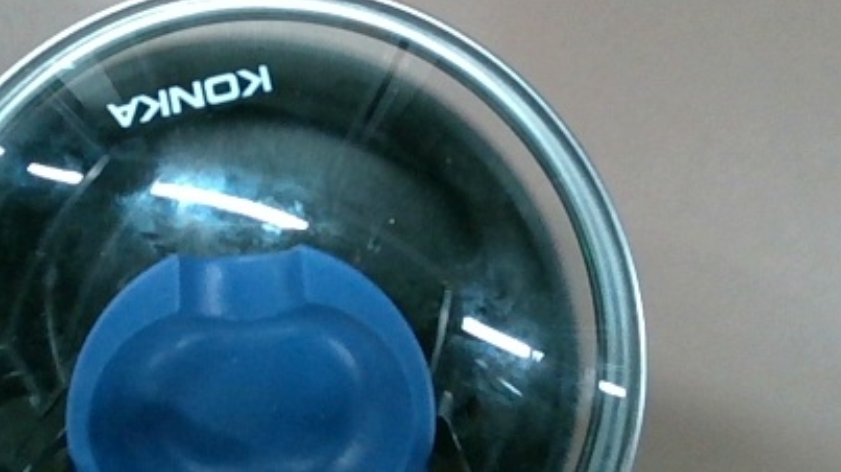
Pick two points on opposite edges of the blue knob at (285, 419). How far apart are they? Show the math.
Real span ≈ 6.3 cm
Opposite edges: (66, 435), (435, 409)
Span in the image = √((435 - 66)² + (435 - 409)²) = 370 px
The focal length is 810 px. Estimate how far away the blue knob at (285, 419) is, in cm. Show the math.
Depth = focal length × real span / span in the image = 810 × 6.3 / 370 = 13.8 cm
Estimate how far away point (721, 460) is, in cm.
29.0
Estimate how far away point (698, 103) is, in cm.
28.7
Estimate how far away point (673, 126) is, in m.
0.287
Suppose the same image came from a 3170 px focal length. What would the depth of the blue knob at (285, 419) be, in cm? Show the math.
Depth = focal length × real span / span in the image = 3170 × 6.3 / 370 = 54.0 cm
